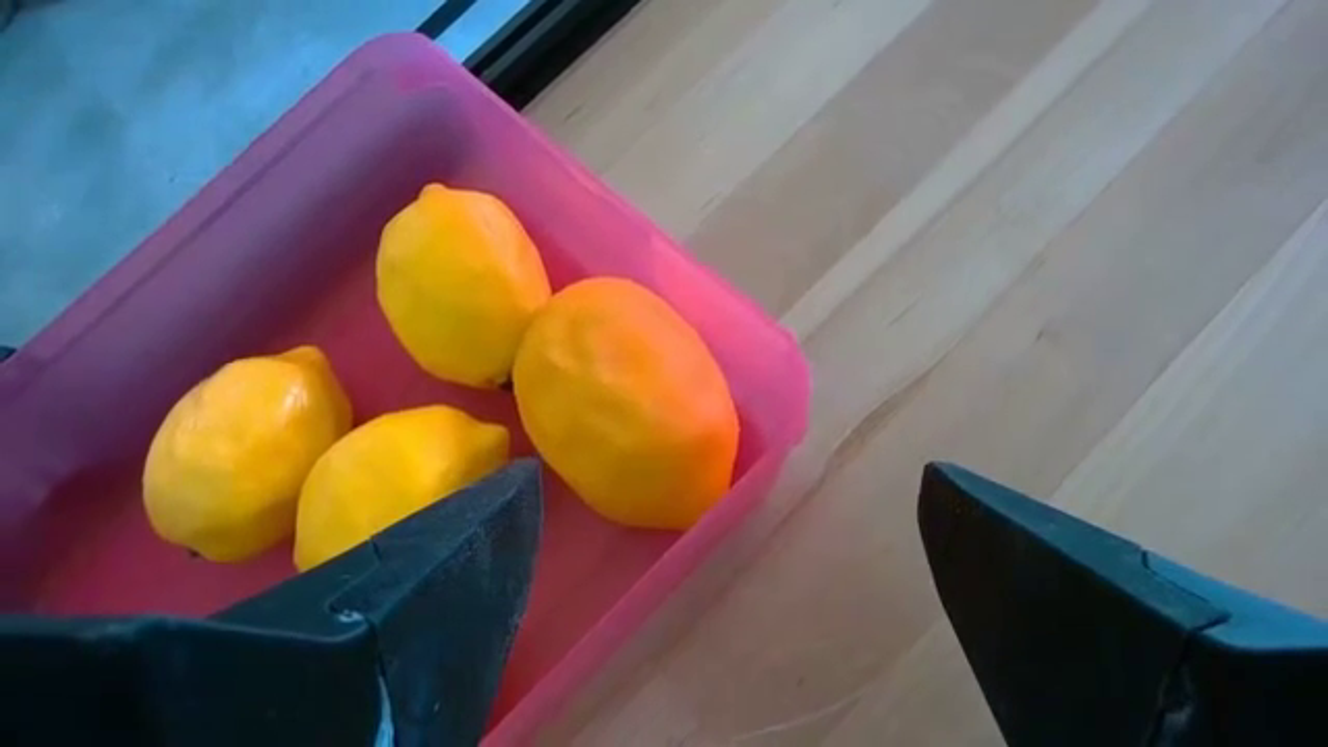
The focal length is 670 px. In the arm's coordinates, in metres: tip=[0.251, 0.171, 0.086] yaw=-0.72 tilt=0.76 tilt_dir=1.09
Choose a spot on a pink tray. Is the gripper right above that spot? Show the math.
Pink tray: pixel (333, 154)
Where the gripper would land: (780, 567)
Error right in the picture ≈ -0.135 m
Error up in the picture ≈ 0.130 m
Picture right, in the arm's axes = (cos(yaw), sin(yaw)) = (cos(-0.72), sin(-0.72)) = (0.752, -0.659)
Picture up, in the arm's axes = (-sin(yaw), cos(yaw)) = (0.659, 0.752)
Move = error right × picture right + error up × picture up = -0.135 × (0.752, -0.659) + 0.130 × (0.659, 0.752) = (-0.016, 0.187) m
New position = tip + move = (0.251, 0.171) + (-0.016, 0.187) = (0.235, 0.358) m
Length of the move = √((-0.016)² + 0.187²) = 0.188 m
Lined up (within 0.02 m)? 0.188 ≥ 0.02, so no
